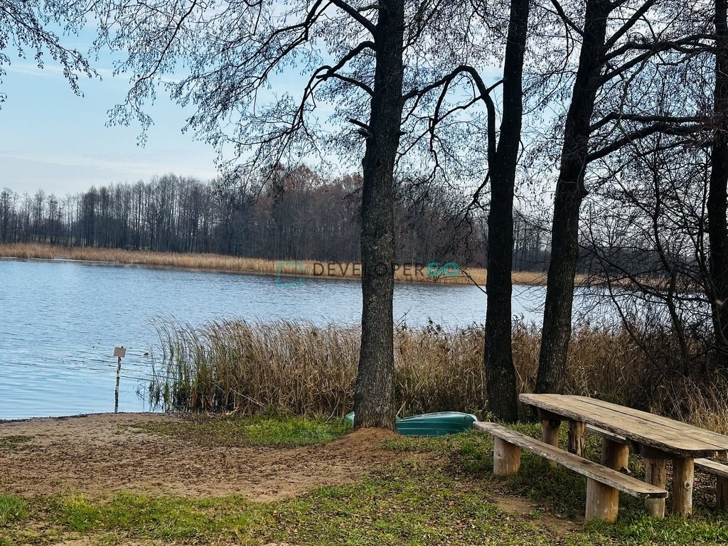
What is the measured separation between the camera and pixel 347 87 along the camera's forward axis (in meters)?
9.52

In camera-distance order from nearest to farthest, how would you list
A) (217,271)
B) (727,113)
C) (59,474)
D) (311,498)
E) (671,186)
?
(311,498)
(59,474)
(727,113)
(671,186)
(217,271)

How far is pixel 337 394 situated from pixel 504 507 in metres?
5.57

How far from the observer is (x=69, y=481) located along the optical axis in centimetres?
560

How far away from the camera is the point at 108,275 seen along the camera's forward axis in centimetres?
4375

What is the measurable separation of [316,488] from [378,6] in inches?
199

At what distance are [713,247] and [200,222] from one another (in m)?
68.3

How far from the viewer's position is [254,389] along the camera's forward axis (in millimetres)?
10469

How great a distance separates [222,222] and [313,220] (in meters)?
15.9

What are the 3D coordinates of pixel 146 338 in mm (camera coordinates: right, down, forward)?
(-5815, 1761, 18859)

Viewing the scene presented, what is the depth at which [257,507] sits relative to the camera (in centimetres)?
468

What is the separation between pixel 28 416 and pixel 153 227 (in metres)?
68.4

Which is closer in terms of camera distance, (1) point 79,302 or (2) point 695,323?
(2) point 695,323

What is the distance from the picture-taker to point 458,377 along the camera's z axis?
10.4 m

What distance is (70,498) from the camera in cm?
487

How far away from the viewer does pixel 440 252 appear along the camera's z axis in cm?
1126

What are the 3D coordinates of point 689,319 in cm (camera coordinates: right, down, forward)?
(433, 62, 938)

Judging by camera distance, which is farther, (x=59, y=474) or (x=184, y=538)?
(x=59, y=474)

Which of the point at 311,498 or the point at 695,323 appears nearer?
the point at 311,498

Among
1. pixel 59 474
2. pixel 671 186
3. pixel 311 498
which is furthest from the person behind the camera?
pixel 671 186

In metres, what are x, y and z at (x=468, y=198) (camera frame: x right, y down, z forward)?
(1.63, -1.16, 10.95)

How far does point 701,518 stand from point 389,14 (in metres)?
5.75

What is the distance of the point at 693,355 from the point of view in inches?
359
